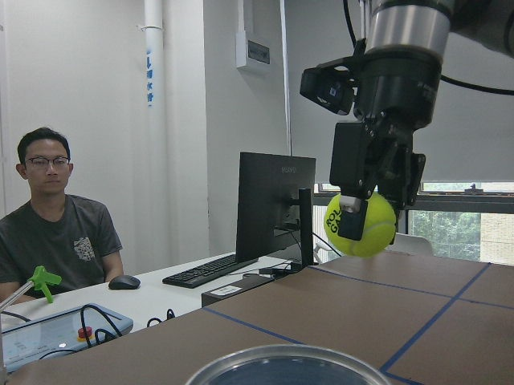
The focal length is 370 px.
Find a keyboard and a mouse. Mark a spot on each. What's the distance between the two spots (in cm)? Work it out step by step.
Keyboard: pixel (201, 274), depth ~ 136.9 cm
Mouse: pixel (122, 282), depth ~ 126.0 cm
Offset in the image plane ~ 25.0 cm
Depth offset = 136.9 - 126.0 = 10.9 cm
Straight-line distance = sqrt(offset in the image plane**2 + depth offset**2) = sqrt(25.0**2 + 10.9**2) = 27.3 cm
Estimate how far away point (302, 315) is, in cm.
74.3
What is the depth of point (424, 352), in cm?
58.7
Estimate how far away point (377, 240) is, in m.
0.33
